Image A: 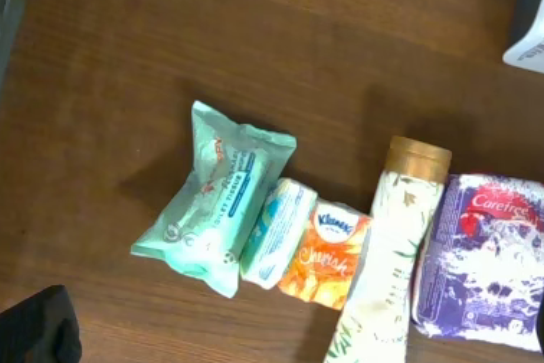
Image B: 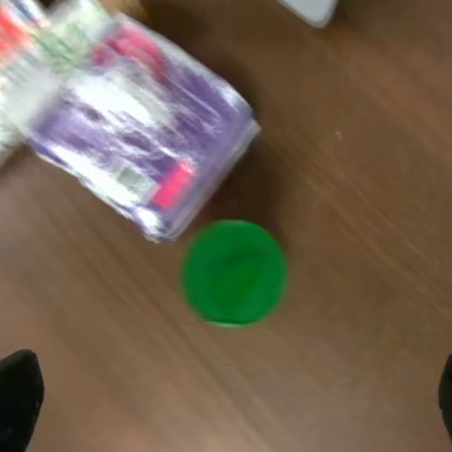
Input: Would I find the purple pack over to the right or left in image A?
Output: right
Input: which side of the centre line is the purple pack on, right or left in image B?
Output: left
